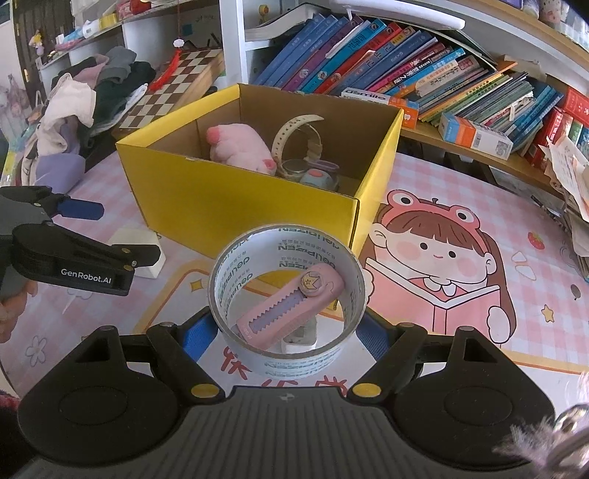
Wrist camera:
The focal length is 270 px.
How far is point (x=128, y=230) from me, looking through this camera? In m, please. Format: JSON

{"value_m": 0.248}

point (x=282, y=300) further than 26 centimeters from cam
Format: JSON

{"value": false}

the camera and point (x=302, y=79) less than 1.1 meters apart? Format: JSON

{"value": true}

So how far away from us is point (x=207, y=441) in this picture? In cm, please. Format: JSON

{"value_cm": 4.0}

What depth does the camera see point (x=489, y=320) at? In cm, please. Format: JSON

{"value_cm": 21.0}

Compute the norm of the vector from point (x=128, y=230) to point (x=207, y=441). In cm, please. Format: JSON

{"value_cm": 25.8}

